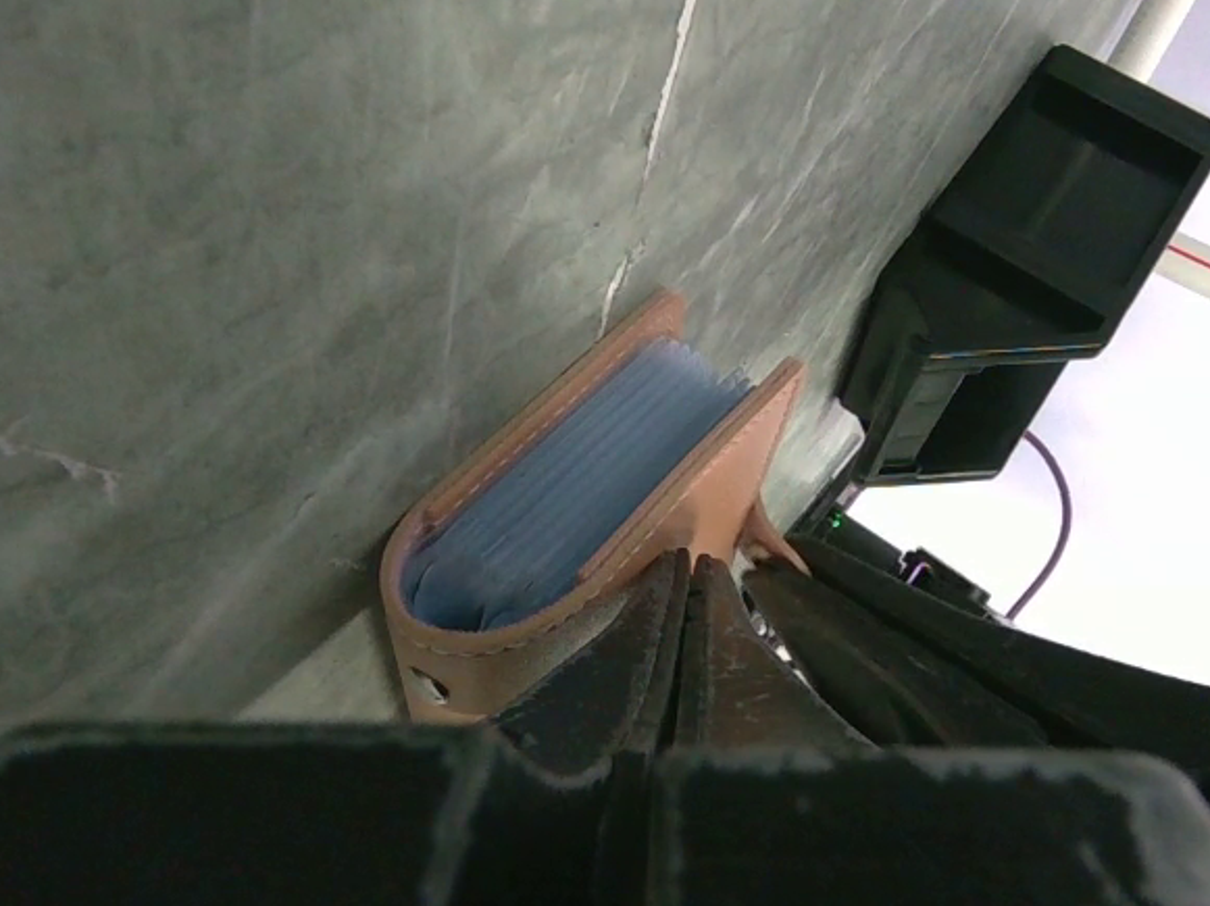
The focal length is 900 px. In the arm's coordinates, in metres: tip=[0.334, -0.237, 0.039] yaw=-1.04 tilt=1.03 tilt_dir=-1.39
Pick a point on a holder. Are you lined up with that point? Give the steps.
Holder: at (1027, 253)
Going straight down, the gripper lands at: (550, 479)
Gap right in the picture ~ 0.184 m
Gap up in the picture ~ -0.117 m (measured in the arm's xy plane; from this camera angle, the point appears above the landing spot)
Picture right, in the arm's axes = (cos(yaw), sin(yaw)) = (cos(-1.04), sin(-1.04)) = (0.506, -0.862)
Picture up, in the arm's axes = (-sin(yaw), cos(yaw)) = (0.862, 0.506)
Move = gap right * picture right + gap up * picture up = 0.184 * (0.506, -0.862) + (-0.117) * (0.862, 0.506) = (-0.008, -0.218) m
New position = tip + move = (0.334, -0.237) + (-0.008, -0.218) = (0.326, -0.455) m
Length of the move = sqrt((-0.008)**2 + (-0.218)**2) = 0.218 m
Lined up (within 0.02 m)? 0.218 >= 0.02, so no
